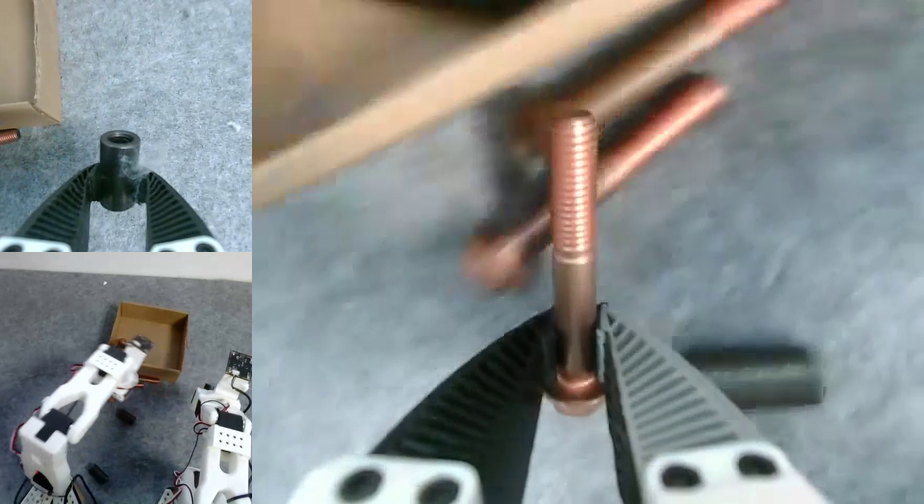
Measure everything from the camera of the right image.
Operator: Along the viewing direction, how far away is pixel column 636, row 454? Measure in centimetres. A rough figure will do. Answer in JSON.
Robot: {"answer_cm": 8}
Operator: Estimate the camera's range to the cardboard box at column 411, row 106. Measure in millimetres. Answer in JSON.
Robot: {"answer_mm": 68}
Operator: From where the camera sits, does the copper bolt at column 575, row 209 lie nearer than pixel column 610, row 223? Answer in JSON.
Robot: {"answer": true}
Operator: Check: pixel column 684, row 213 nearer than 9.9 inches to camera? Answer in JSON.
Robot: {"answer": true}
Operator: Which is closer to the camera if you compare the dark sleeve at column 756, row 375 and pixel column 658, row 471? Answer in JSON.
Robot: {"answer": "pixel column 658, row 471"}
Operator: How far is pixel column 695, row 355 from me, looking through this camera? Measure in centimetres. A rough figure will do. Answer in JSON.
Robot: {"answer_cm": 15}
